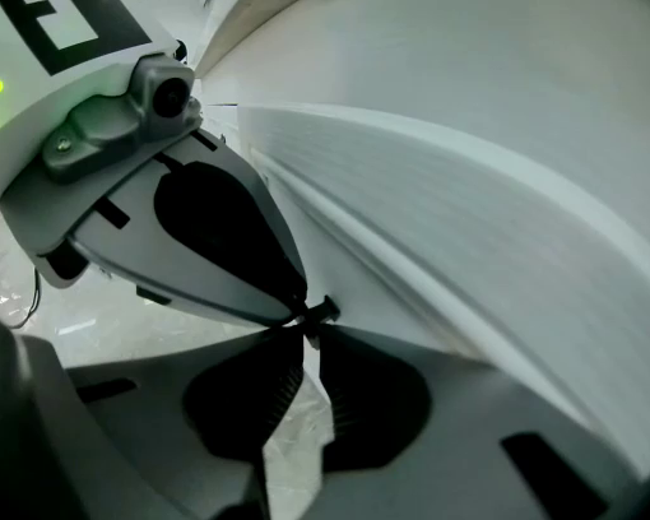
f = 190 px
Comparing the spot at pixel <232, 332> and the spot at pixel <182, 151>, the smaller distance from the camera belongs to the spot at pixel <182, 151>.
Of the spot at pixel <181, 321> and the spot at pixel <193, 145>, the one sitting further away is the spot at pixel <181, 321>.
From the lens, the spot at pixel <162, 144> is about 0.060 meters away.
